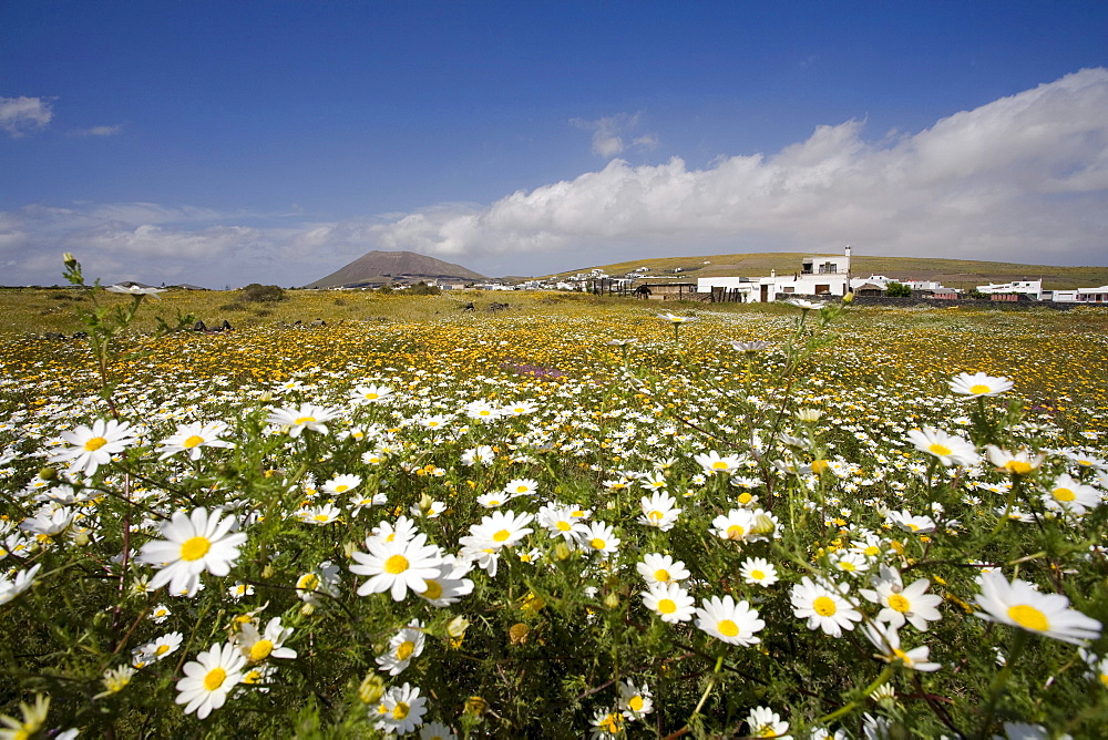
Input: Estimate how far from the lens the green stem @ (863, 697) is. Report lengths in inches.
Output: Its depth is about 9 inches.
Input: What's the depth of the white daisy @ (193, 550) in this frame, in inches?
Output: Maybe 10 inches.
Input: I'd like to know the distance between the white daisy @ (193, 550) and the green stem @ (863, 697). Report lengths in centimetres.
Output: Estimated: 30 centimetres.
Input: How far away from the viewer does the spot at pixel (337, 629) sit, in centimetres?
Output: It's roughly 26 centimetres from the lens.
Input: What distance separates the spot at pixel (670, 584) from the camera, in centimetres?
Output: 26 centimetres, roughly.
